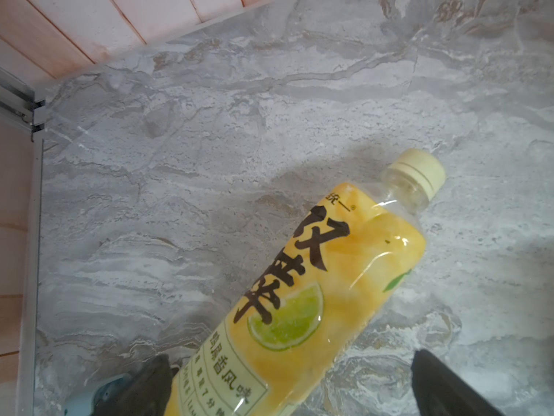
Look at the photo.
Relative to where the gripper currently aims, the bottle @ (350, 253) lies 3.2 centimetres to the right and 1.9 centimetres up.
The camera is separated from the bottle @ (350, 253) by 12.6 centimetres.
